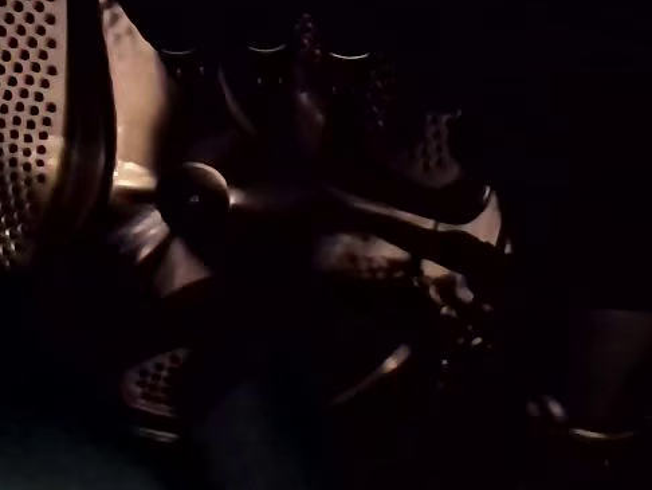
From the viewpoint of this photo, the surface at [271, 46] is 9.1 cm away.
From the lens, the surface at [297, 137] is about 13.3 cm away.
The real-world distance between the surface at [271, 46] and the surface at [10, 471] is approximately 9.3 cm.
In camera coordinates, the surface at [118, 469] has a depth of 7.3 cm.
